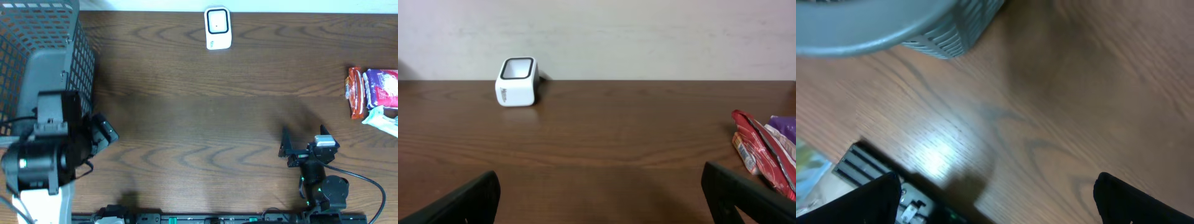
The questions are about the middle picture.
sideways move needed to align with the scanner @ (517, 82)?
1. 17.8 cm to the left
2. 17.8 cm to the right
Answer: 1. 17.8 cm to the left
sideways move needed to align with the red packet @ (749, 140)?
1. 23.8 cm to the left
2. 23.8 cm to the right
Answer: 2. 23.8 cm to the right
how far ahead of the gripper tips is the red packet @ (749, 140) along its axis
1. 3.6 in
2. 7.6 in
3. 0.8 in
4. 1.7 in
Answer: 2. 7.6 in
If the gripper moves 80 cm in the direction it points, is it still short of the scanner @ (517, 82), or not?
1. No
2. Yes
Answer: 1. No
